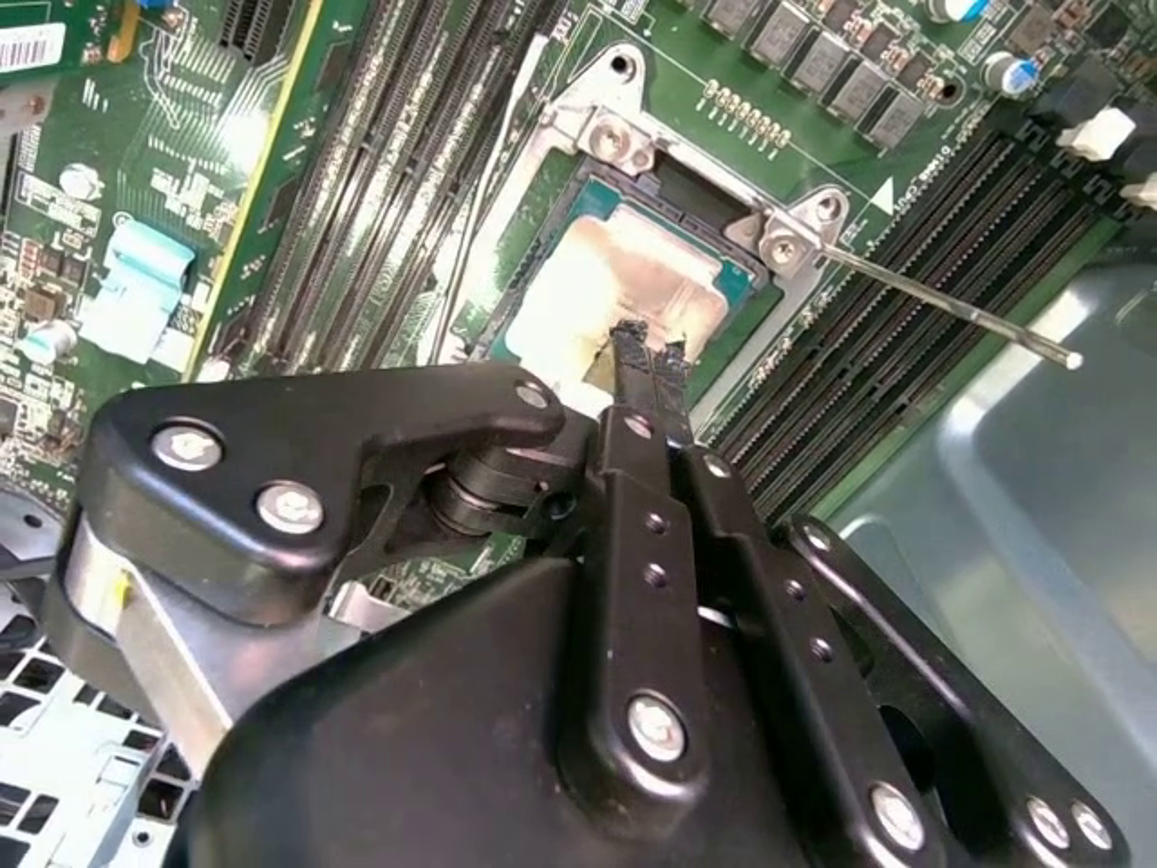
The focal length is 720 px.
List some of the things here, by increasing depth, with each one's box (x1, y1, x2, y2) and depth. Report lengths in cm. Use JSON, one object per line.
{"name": "metal lever rod", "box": [819, 241, 1083, 371], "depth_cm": 10.9}
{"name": "white plastic connector", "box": [1058, 107, 1135, 163], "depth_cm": 13.8}
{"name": "cylindrical capacitor", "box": [983, 52, 1039, 99], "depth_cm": 14.0}
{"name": "white plastic connector", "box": [1121, 174, 1157, 210], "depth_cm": 14.5}
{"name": "green circuit board", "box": [0, 0, 1157, 508], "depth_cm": 15.8}
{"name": "green motherboard", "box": [0, 0, 1157, 519], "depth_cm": 16.2}
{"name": "cylindrical capacitor", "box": [14, 320, 78, 367], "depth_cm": 17.6}
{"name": "perforated metal panel", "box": [0, 586, 193, 868], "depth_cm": 22.2}

